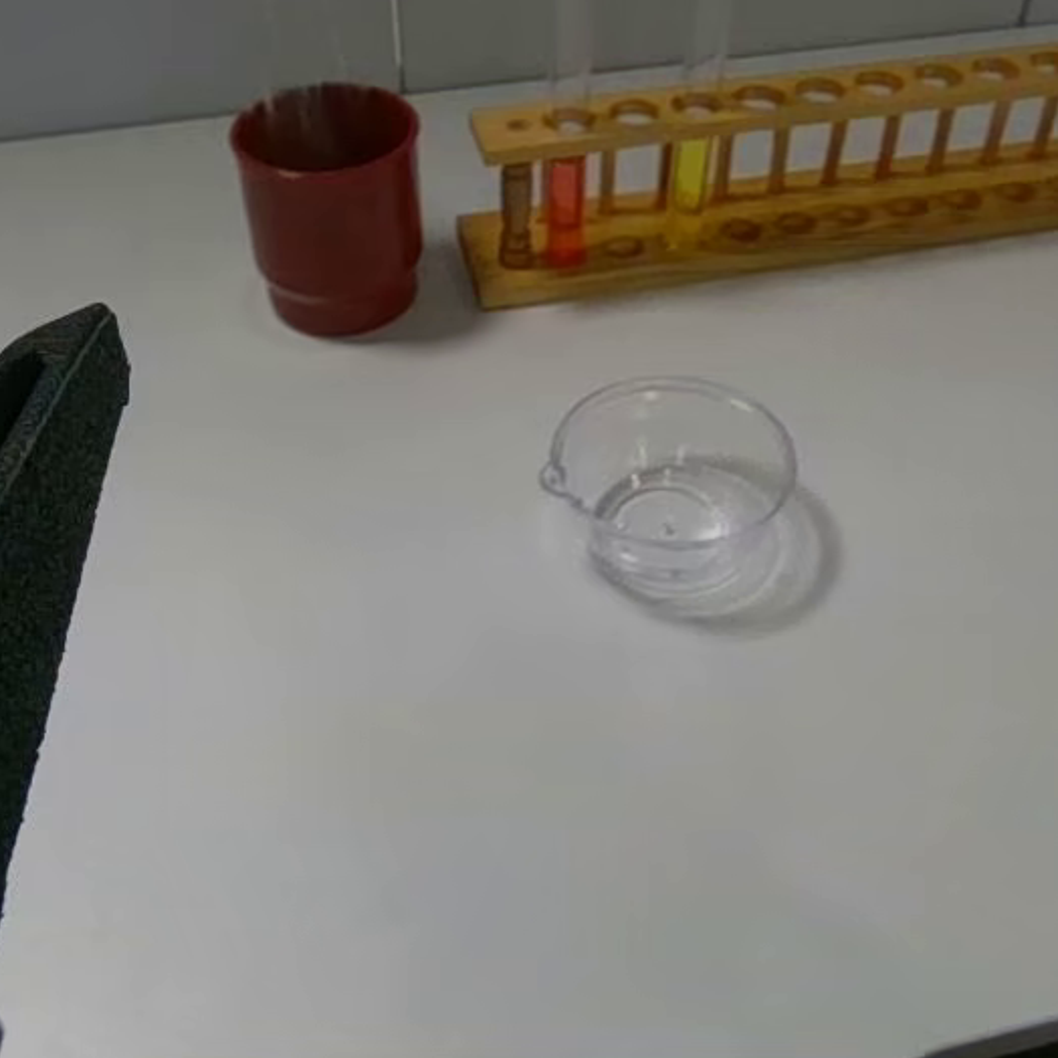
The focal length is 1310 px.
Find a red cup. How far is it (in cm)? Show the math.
Location: (326, 138)
Endpoints: (322, 86), (331, 336)
Span in the image = sqrt((331 - 322)^2 + (336 - 86)^2) = 250 px
Actual span ≈ 11.2 cm
Depth = focal length * actual span / span in the image = 1310 * 11.2 / 250 = 58.7 cm
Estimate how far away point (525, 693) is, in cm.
44.2
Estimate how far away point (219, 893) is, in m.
0.39
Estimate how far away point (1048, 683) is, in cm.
43.9
